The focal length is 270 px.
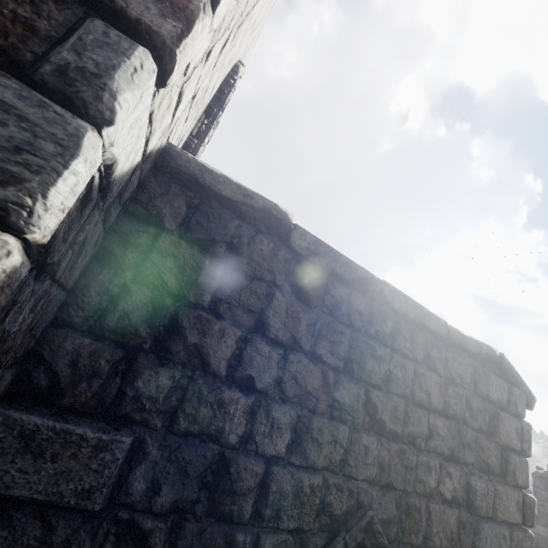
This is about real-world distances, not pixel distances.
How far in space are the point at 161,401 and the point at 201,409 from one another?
282mm

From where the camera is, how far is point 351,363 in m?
2.63

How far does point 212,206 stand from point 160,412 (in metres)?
1.52

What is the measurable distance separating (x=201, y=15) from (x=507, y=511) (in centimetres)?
553

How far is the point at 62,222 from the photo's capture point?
3.23ft

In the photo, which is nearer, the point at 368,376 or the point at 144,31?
the point at 144,31

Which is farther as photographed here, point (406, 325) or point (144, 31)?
point (406, 325)

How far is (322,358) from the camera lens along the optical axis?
2477 millimetres

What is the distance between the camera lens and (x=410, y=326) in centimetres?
315

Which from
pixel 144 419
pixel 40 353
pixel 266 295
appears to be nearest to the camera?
pixel 40 353

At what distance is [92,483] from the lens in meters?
1.52

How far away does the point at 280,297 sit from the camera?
93.4 inches

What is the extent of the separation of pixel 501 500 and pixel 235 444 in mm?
3662

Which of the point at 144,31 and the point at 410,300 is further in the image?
the point at 410,300

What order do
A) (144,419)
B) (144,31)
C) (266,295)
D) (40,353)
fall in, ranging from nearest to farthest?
(144,31) < (40,353) < (144,419) < (266,295)

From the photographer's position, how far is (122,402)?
169 centimetres

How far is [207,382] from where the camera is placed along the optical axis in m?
1.96

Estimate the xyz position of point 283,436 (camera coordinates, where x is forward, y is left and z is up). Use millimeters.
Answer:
(2168, -78, -1284)

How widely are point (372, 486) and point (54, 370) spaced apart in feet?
8.97

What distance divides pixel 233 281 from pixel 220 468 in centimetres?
133

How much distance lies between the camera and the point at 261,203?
240cm

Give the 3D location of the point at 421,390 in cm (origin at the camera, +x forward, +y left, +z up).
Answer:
(305, -165, -129)

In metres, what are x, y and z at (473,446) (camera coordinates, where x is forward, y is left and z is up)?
(3.34, -2.44, -2.10)
